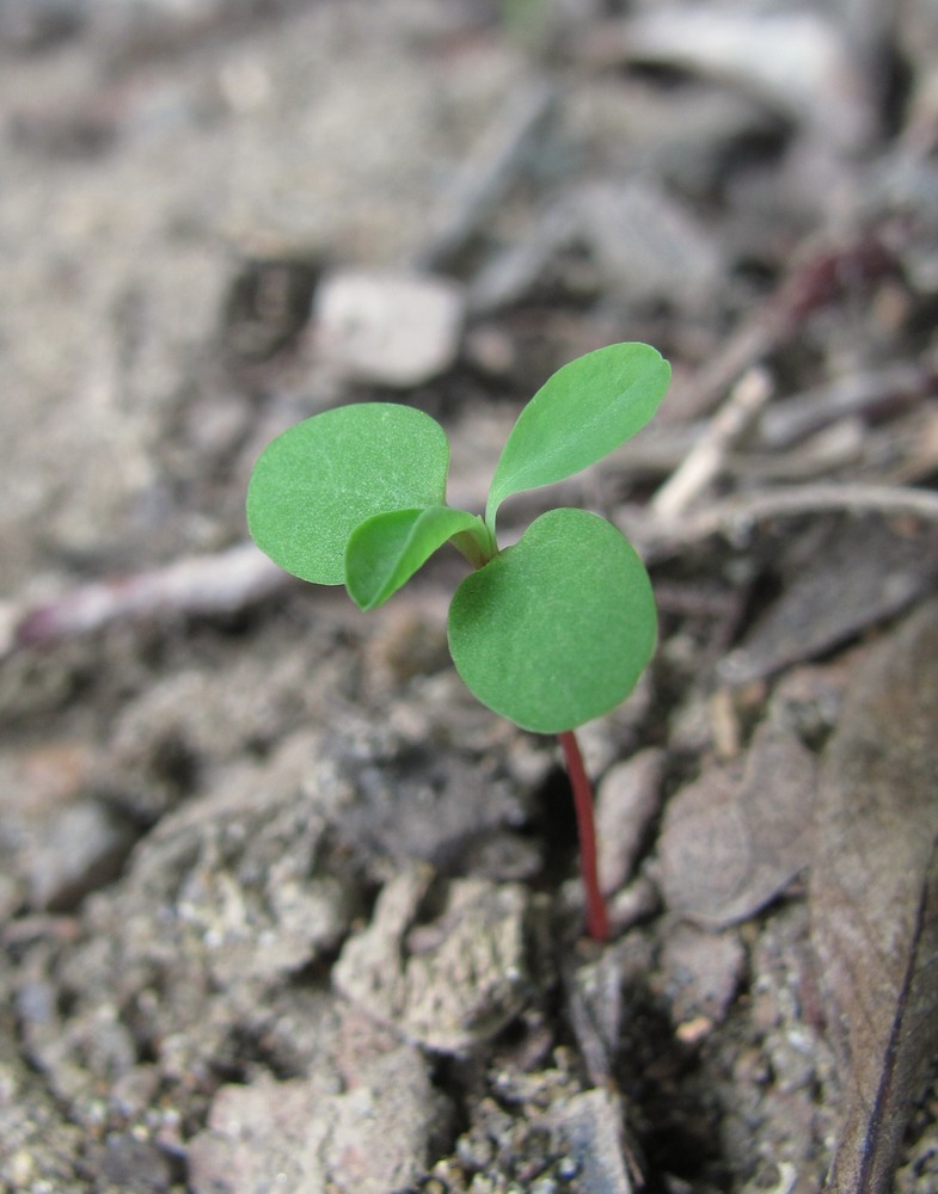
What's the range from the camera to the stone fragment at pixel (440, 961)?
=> Around 9.2 cm.
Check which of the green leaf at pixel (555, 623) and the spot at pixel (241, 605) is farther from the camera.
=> The spot at pixel (241, 605).
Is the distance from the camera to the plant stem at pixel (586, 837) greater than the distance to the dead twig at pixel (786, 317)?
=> No.
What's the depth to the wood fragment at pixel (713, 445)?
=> Around 11.5 cm.
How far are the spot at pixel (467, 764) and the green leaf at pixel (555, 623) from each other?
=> Around 2.6 cm.
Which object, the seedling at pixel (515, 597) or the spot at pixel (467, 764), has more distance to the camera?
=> The spot at pixel (467, 764).
